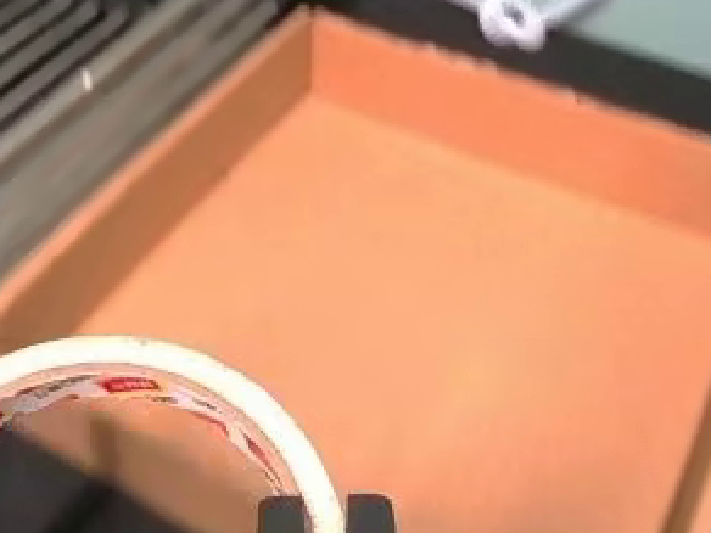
need distance the brown box at pixel (432, 264) to pixel (298, 200)
I need it in cm. Round it. Answer in a sentence.
=> It comes to 6 centimetres.
From where the camera stands, is pixel (437, 15) or the brown box at pixel (432, 264) closer? Tell me briefly.
=> Should be the brown box at pixel (432, 264).
does pixel (456, 166) sit closer to the lens than pixel (407, 500) does
=> no
I'd like the distance from the camera to pixel (466, 42). I need it in cm. Round it. Tell me briefly.
=> 45 centimetres.
What's the distance from my viewpoint to pixel (678, 81)? I need it in cm. Round it. Answer in a sentence.
=> That's 43 centimetres.
depth of pixel (298, 200)
I need it in cm. Round it. Tell me briefly.
=> Roughly 36 centimetres.
